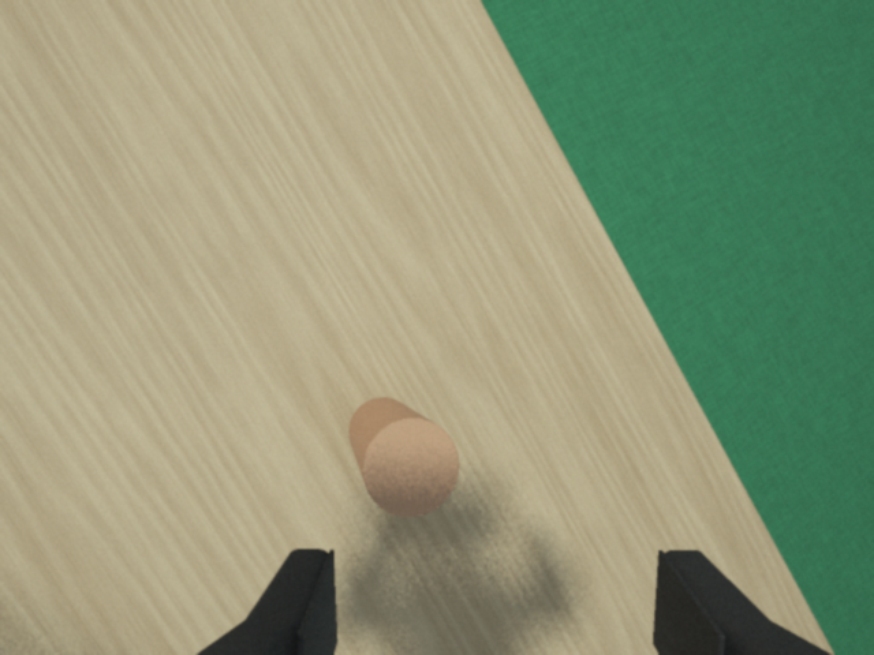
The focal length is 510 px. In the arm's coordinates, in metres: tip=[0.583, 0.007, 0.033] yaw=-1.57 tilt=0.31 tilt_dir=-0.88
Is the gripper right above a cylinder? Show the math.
Cylinder: at (403, 457)
Going straight down, the gripper lands at: (425, 500)
Gap right in the image ≈ -0.007 m
Gap up in the image ≈ 0.015 m
Image right, in the arm's axes = (cos(yaw), sin(yaw)) = (cos(-1.57), sin(-1.57)) = (0.001, -1.000)
Image up, in the arm's axes = (-sin(yaw), cos(yaw)) = (1.000, 0.001)
Move = gap right · image right + gap up · image up = -0.007 · (0.001, -1.000) + 0.015 · (1.000, 0.001) = (0.015, 0.007) m
Goal = tip + move = (0.583, 0.007) + (0.015, 0.007) = (0.598, 0.014) m
Length of the move = √(0.015² + 0.007²) = 0.017 m
Lined up (within 0.02 m)? 0.017 < 0.02, so yes
